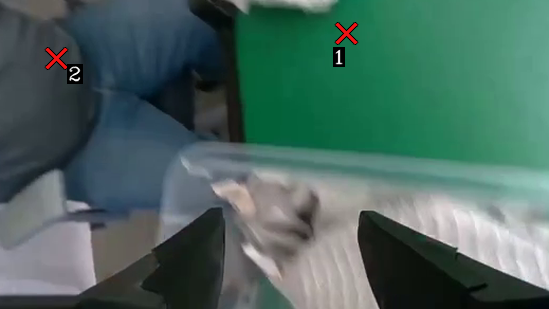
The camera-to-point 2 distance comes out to 650 millimetres.
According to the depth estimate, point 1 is 334 millimetres from the camera.
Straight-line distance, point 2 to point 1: 594 millimetres.
